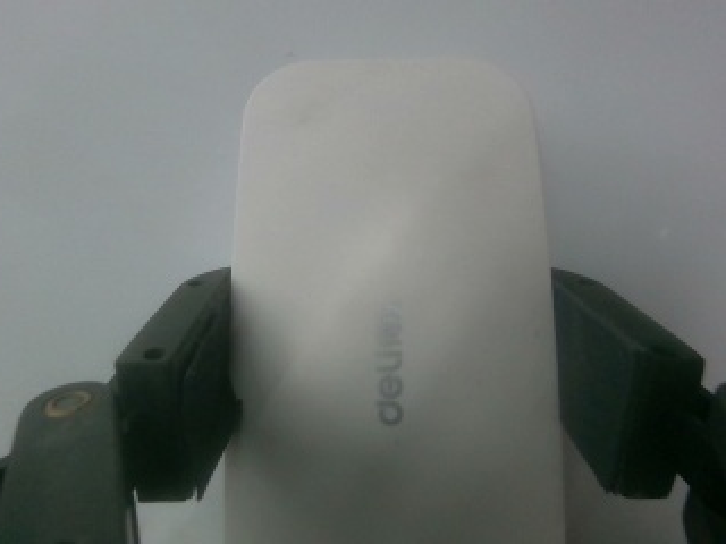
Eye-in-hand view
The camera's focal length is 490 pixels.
(1) I'd like the distance from the camera to the spot at pixel x=643, y=164. Answer in inches. Roughly is fine.
Solution: about 5 inches
(2) What's the camera's distance to the eraser at x=391, y=307? Answer in inches. Roughly is fine.
Solution: about 4 inches
(3) is the spot at pixel x=516, y=418 closer than 1.8 inches to the camera
(yes/no)
Solution: no
(4) Please identify which of the spot at pixel x=139, y=368 and the spot at pixel x=91, y=323 is nearest the camera.
Solution: the spot at pixel x=139, y=368
(5) the depth at the spot at pixel x=475, y=270? Answer in inches. Roughly is fine.
Solution: about 4 inches
(6) Please give distance of the spot at pixel x=91, y=323 from the eraser at x=391, y=307. Answer in inches. Roughly is fine.
Solution: about 3 inches
